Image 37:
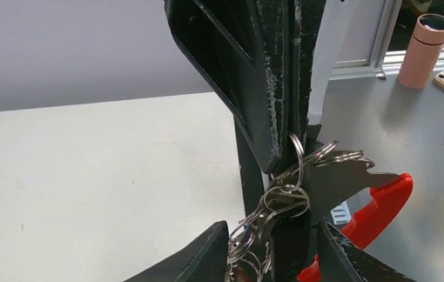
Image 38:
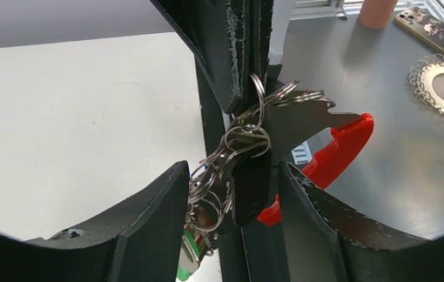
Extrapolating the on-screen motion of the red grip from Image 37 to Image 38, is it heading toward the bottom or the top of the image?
the top
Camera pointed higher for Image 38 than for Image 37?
no
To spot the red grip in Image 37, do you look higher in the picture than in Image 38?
no
